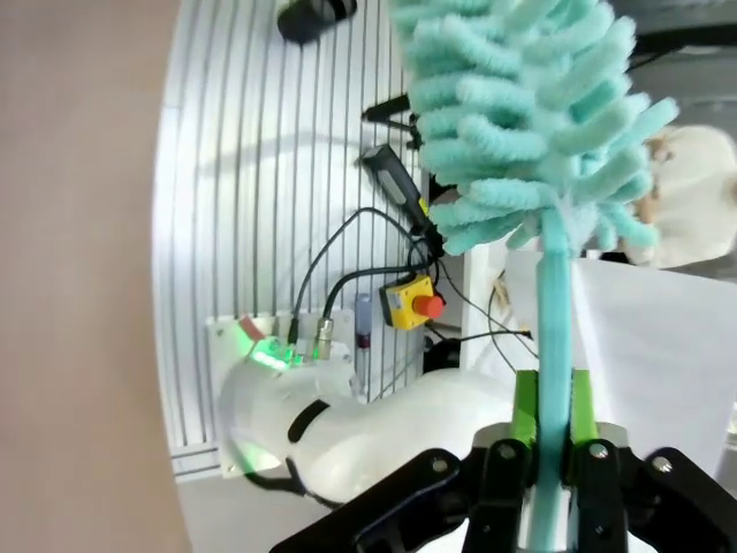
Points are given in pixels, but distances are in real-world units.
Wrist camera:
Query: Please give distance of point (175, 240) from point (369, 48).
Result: Estimated: 44.5 cm.
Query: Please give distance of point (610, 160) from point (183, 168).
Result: Estimated: 45.5 cm.
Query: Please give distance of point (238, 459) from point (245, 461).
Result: Estimated: 1.2 cm.
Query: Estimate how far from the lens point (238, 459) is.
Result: About 50.2 cm.
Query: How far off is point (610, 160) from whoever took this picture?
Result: I'd estimate 11.1 cm.
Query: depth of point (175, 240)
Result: 44.0 cm from the camera.
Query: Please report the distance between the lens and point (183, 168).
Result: 43.6 cm.
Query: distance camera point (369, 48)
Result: 60.9 cm.
